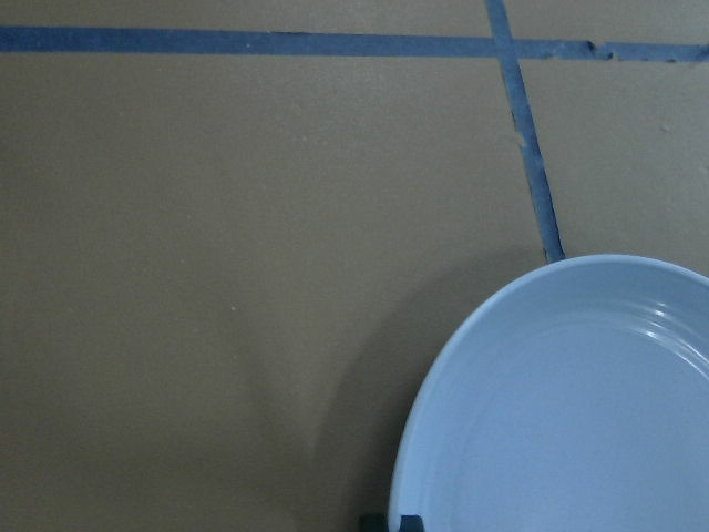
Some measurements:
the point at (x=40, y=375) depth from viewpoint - 16 cm
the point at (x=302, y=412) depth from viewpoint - 18 cm
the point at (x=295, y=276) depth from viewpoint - 18 cm
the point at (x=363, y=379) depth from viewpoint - 18 cm
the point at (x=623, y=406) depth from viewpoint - 21 cm
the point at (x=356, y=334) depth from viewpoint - 19 cm
